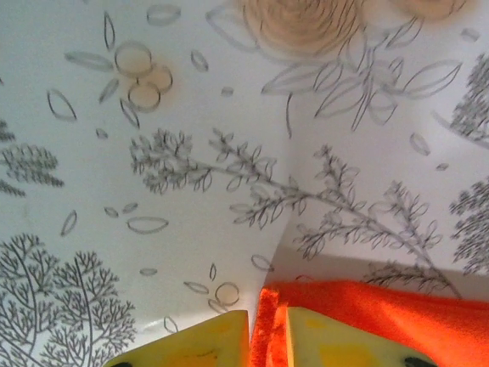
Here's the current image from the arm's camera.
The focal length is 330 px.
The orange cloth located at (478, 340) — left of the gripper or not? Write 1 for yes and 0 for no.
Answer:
0
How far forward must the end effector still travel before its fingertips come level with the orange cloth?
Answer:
Estimated 13 mm.
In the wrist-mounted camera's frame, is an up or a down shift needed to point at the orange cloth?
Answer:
Down in the wrist-cam view.
